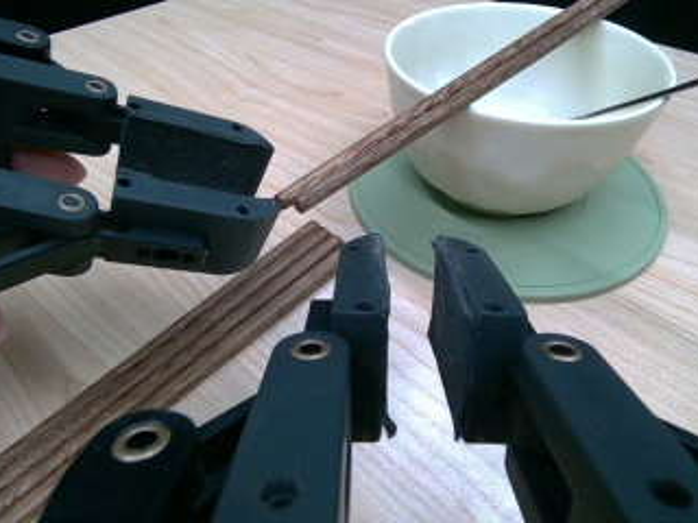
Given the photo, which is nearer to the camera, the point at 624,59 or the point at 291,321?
the point at 291,321

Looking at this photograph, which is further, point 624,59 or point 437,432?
point 624,59

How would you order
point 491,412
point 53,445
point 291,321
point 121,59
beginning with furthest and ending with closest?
point 121,59 → point 291,321 → point 53,445 → point 491,412

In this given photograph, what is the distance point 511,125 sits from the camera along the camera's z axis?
16.2cm

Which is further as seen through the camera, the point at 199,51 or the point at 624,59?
the point at 199,51

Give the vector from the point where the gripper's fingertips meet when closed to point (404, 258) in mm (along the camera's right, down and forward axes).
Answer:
(11, -8, 97)

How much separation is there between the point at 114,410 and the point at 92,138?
0.292 ft

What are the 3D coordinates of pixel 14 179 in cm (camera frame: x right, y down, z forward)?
(-6.7, -1.6, 9.7)

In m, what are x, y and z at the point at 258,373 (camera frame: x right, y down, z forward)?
(-0.033, 0.041, 0.175)

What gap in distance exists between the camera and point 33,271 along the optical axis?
0.325 ft

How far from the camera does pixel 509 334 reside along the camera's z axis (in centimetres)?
6.5

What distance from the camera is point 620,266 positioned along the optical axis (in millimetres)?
201

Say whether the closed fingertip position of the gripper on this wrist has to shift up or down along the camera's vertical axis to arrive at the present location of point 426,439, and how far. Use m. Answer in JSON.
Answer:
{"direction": "down", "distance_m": 0.053}

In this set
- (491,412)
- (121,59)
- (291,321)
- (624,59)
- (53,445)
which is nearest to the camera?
(491,412)

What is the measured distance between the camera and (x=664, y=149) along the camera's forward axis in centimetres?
27.0

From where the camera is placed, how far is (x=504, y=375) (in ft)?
0.224

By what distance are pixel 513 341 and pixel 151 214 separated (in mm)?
85

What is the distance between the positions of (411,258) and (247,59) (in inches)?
9.42

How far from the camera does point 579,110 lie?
23.9 centimetres

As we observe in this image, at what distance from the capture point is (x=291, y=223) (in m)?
0.231

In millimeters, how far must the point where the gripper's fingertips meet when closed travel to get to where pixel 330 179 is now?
40

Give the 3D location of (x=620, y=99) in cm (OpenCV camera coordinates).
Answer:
(12.8, -7.7, 21.7)

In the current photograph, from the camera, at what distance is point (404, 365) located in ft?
0.578

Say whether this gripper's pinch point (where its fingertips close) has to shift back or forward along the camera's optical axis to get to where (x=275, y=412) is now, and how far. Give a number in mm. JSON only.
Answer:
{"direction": "back", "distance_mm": 54}

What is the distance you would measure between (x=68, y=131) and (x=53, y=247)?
4.9 centimetres

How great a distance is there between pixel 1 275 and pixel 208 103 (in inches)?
9.75

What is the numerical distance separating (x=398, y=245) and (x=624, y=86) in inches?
5.12
